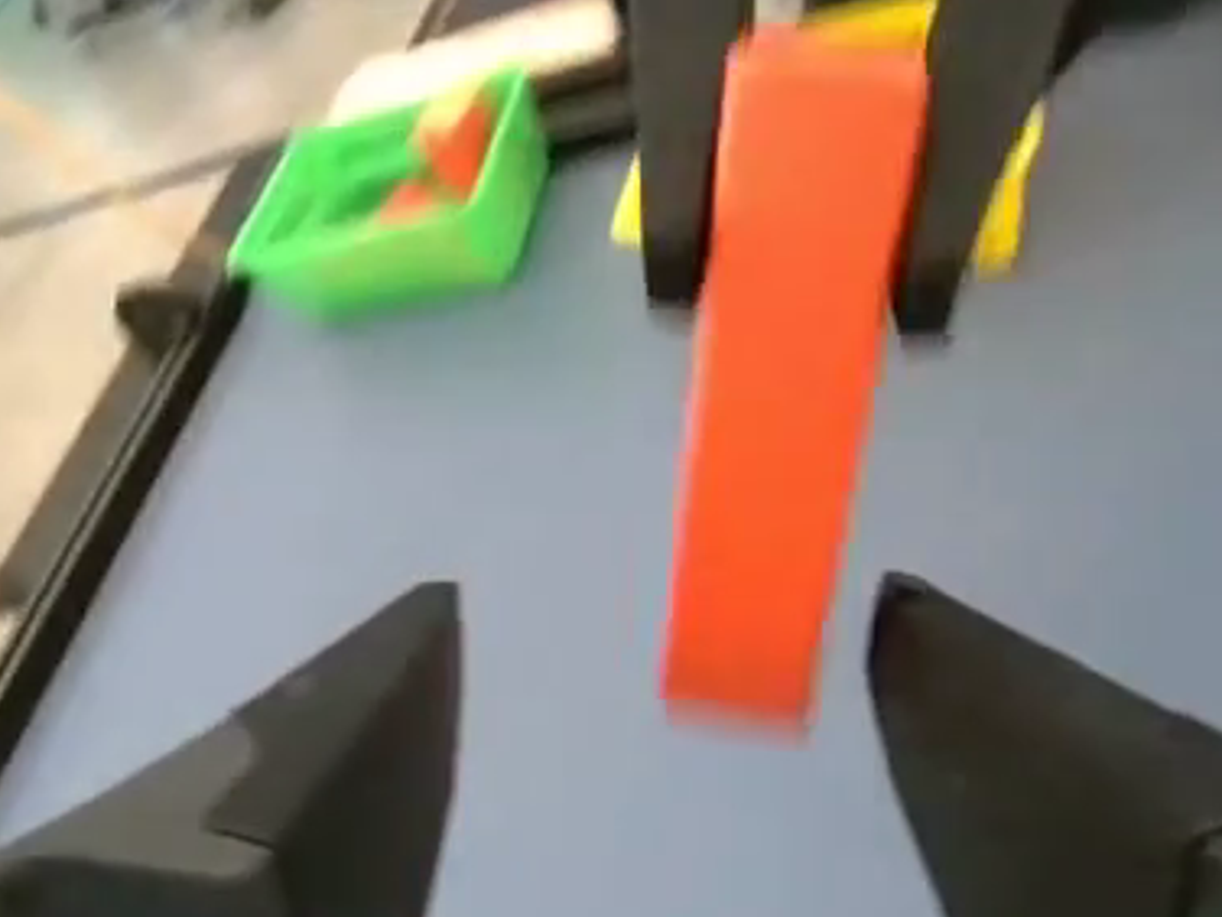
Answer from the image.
(1) Would you say the bright red-orange rectangular block is wider than 29 millimetres?
(A) Yes (B) No
Solution: (B)
(2) How long do you think the bright red-orange rectangular block is?
(A) 56 millimetres (B) 114 millimetres (C) 233 millimetres (D) 27 millimetres
Solution: (A)
